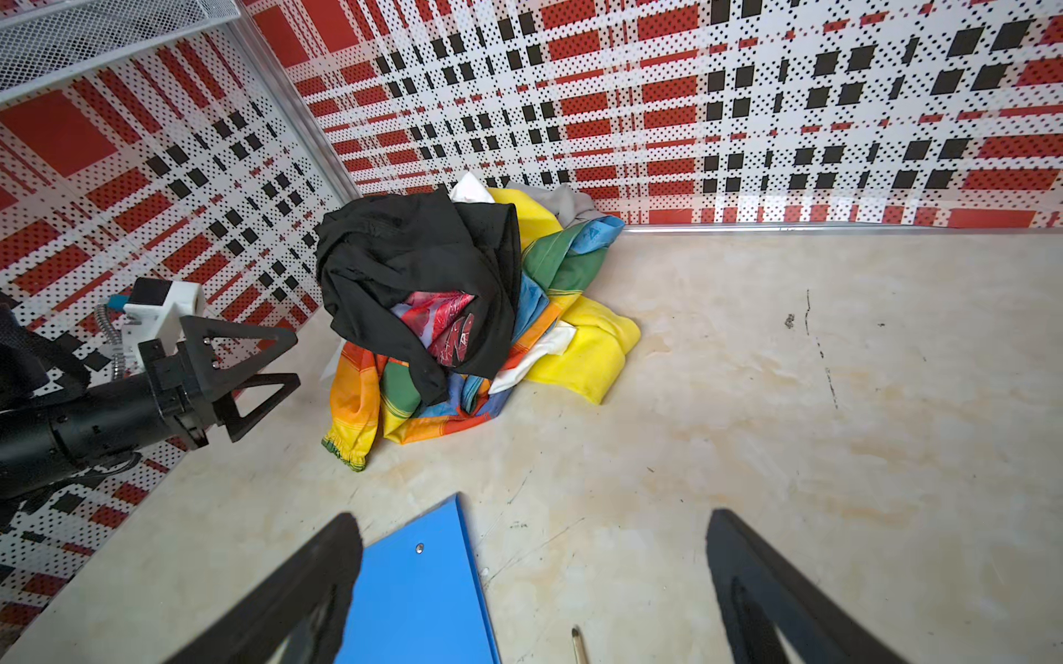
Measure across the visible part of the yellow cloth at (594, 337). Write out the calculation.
Actual size ≈ 10.2 cm
Opposite edges: (565, 388), (611, 310)
Size in the image = √((611 − 565)² + (388 − 310)²) = 91 px
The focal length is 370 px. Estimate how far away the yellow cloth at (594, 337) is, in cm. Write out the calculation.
Depth = focal length × actual size ÷ size in the image = 370 × 10.2 ÷ 91 = 41.5 cm
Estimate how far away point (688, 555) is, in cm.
29.3
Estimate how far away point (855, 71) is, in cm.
40.3
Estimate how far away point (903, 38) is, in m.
0.372
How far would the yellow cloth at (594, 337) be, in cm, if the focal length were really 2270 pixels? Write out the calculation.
Depth = focal length × actual size ÷ size in the image = 2270 × 10.2 ÷ 91 = 254.4 cm
